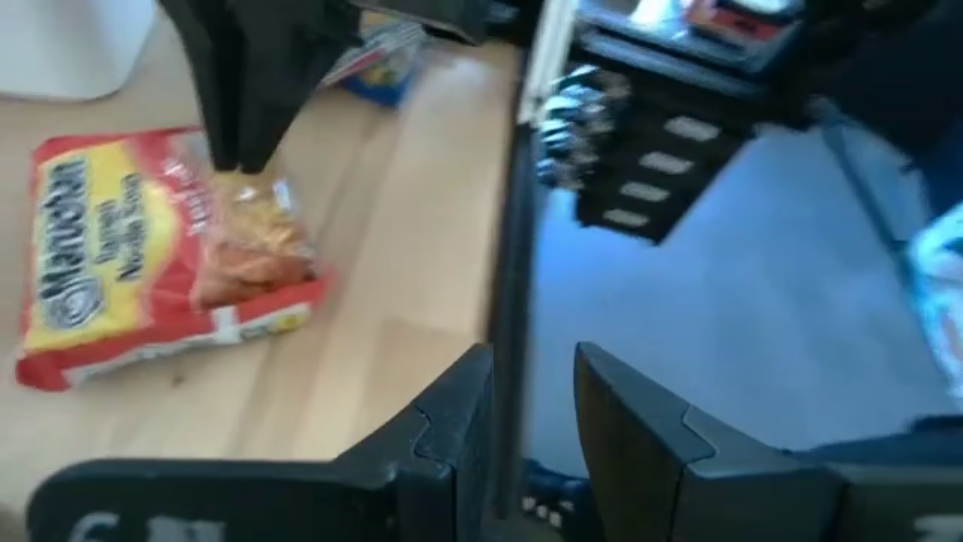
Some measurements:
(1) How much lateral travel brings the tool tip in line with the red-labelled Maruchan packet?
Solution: Close to 14.0 centimeters to the left.
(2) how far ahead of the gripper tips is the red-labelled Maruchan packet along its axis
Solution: Approx. 9.4 centimeters.
